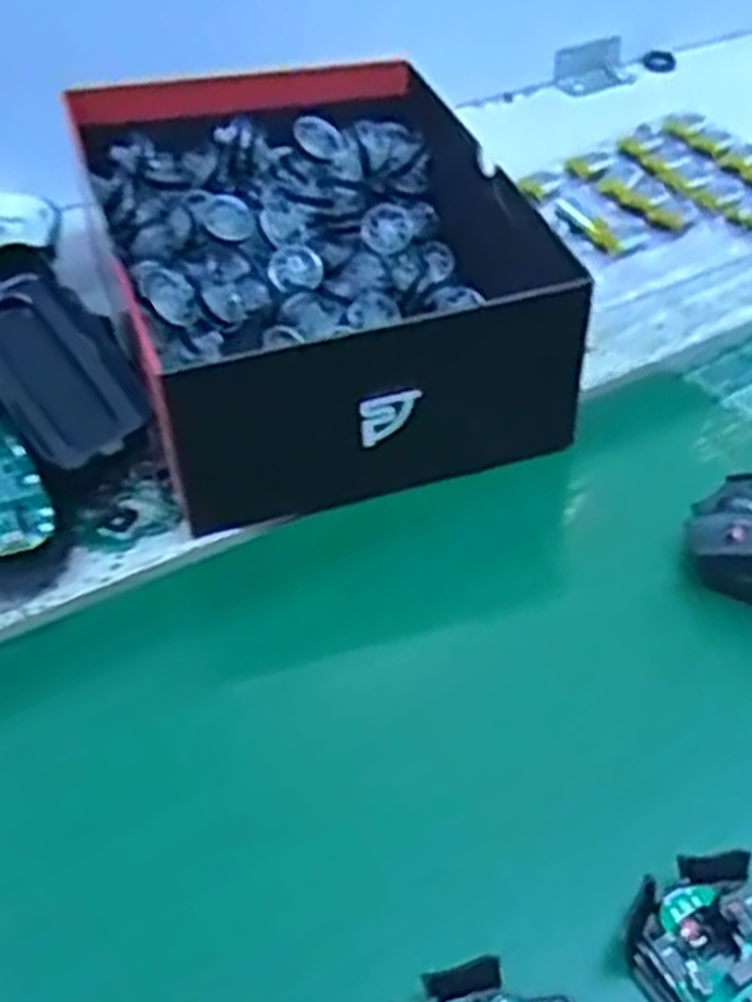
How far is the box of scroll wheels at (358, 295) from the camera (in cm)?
53.1
